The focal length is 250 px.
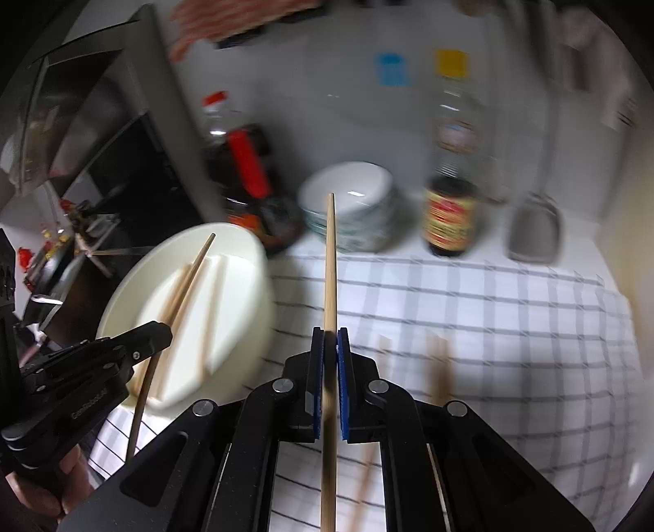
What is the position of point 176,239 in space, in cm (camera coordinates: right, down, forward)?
(-24.9, -4.7, 36.4)

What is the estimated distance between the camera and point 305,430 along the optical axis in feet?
0.21

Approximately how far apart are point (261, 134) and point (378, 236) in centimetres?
20.9

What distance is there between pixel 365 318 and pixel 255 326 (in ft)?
0.40

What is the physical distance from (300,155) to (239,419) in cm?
38.2

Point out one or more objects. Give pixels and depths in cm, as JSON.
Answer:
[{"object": "white dish", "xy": [257, 286], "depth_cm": 24.0}, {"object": "checked cloth", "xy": [491, 327], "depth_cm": 22.9}]

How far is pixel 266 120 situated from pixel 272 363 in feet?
1.13

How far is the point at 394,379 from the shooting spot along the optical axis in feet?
0.73

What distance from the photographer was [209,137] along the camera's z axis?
28.4 centimetres

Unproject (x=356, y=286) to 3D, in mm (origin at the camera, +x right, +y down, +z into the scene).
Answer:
(36, 25, 301)

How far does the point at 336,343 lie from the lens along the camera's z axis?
0.388 feet

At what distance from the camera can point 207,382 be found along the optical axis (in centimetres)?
18.7

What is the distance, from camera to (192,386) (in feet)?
0.57

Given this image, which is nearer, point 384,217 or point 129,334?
point 129,334

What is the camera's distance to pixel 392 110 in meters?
0.28

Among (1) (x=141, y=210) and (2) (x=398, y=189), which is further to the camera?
(1) (x=141, y=210)

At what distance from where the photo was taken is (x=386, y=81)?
0.825 ft

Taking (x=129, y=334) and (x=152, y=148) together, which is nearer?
(x=129, y=334)
